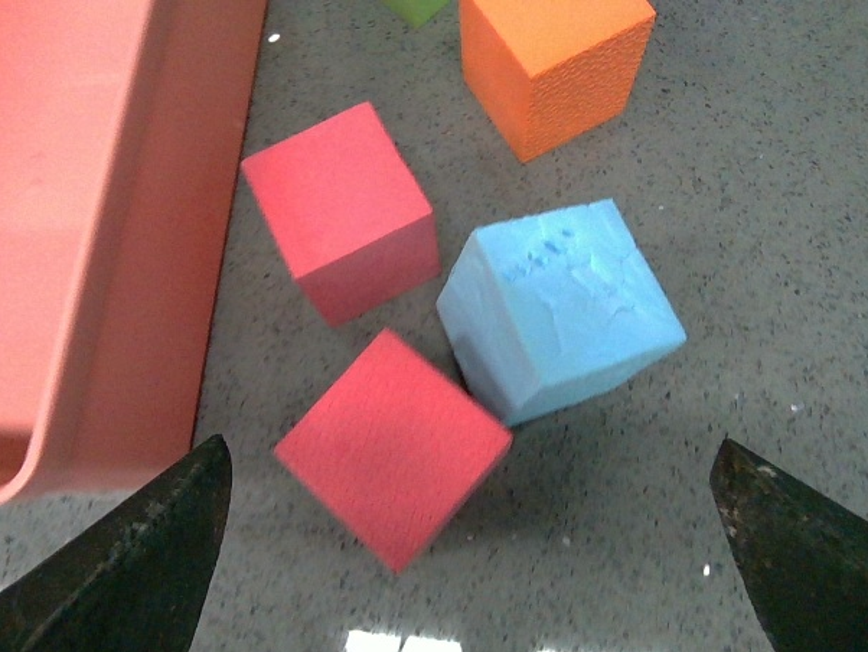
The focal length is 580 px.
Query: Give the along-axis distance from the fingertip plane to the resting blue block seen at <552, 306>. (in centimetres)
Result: 9.5 cm.
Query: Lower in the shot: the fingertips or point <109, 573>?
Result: Point <109, 573>.
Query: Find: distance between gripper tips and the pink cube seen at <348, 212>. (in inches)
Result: 5.6 in.
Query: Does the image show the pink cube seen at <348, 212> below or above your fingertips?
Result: Above.
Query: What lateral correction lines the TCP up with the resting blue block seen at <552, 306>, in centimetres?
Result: Right 3.8 cm.
